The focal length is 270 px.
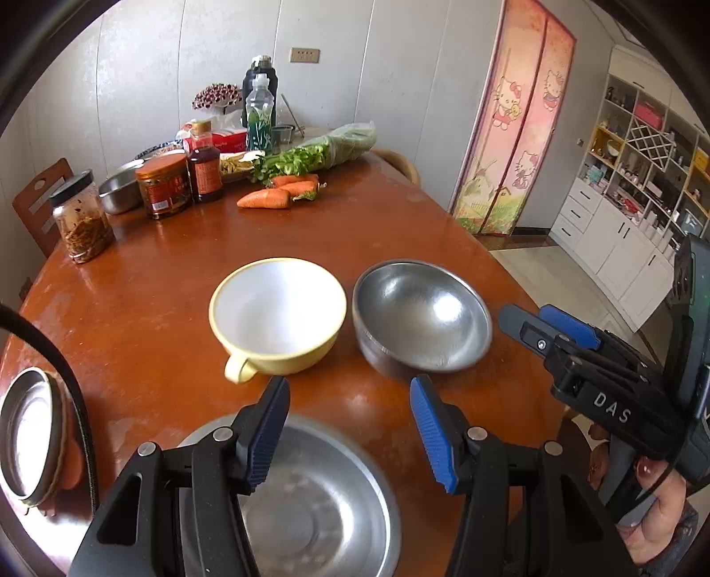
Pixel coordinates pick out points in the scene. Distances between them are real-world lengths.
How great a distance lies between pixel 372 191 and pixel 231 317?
0.40m

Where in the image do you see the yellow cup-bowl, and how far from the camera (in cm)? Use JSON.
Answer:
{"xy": [278, 310], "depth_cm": 25.7}

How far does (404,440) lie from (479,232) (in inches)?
85.00

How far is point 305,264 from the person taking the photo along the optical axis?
0.822 feet

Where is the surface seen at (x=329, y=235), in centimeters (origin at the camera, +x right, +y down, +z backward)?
(-3.2, -10.5, -37.3)

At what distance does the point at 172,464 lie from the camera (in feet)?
0.21

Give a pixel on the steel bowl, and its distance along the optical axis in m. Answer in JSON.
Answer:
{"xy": [422, 313], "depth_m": 0.244}

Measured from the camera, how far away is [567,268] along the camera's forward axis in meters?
2.02

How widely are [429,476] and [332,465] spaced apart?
0.08 m

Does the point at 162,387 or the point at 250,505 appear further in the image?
the point at 162,387

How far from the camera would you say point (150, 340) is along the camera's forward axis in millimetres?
222

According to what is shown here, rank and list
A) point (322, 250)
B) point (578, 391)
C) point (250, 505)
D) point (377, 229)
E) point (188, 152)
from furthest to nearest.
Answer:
point (188, 152) > point (377, 229) > point (322, 250) > point (250, 505) > point (578, 391)

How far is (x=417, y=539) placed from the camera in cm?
13.9

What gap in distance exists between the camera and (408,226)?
1.385ft

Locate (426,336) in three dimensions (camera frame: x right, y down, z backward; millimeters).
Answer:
(66, 23, -234)

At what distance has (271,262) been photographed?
0.25m

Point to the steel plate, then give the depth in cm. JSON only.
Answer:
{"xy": [320, 501], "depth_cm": 15.4}

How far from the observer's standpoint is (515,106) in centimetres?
114.1

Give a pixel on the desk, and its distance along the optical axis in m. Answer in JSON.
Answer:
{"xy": [399, 221], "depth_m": 0.428}

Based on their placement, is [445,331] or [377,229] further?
[377,229]

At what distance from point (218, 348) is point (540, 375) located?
341 millimetres
